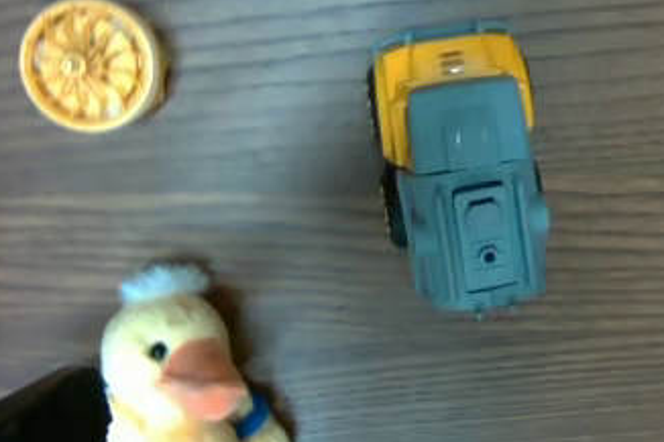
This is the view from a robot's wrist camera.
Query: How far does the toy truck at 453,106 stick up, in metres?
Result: 0.072 m
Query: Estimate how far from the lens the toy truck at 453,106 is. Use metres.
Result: 0.220 m
